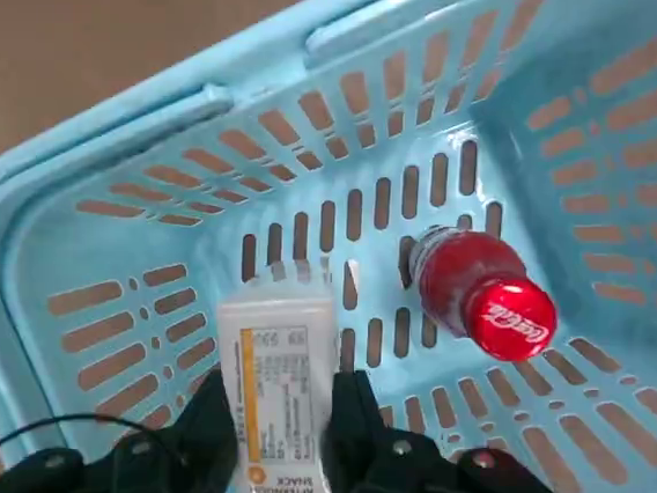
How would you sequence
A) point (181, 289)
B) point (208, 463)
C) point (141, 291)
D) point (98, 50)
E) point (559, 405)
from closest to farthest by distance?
point (208, 463) < point (559, 405) < point (141, 291) < point (181, 289) < point (98, 50)

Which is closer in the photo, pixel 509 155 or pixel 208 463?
pixel 208 463

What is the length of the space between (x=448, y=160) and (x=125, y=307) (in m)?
0.234

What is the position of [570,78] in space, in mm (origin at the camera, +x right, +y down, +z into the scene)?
(121, -84, 227)

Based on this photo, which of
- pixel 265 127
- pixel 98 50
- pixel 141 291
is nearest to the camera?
pixel 265 127

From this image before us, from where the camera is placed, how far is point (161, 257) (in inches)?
11.75

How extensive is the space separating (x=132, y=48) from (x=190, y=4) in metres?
0.057

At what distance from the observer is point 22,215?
0.594ft

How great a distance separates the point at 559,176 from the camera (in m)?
0.281

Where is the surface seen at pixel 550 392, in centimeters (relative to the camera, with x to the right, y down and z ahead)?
(12.5, 8.3, 25.4)

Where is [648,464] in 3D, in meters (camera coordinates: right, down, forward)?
(0.130, 0.089, 0.184)

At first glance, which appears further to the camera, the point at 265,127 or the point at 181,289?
the point at 181,289

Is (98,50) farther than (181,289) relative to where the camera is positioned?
Yes

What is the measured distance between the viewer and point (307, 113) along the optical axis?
20.4cm

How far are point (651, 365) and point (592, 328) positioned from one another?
5.9cm

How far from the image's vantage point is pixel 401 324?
0.332 m

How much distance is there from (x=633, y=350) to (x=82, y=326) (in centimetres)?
29.6

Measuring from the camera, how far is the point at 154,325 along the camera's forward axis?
0.270 metres

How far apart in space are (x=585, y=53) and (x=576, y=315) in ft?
0.576

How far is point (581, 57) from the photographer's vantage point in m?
0.211

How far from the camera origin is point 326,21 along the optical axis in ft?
0.499

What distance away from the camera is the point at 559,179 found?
0.283 metres

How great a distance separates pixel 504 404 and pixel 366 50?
0.210m
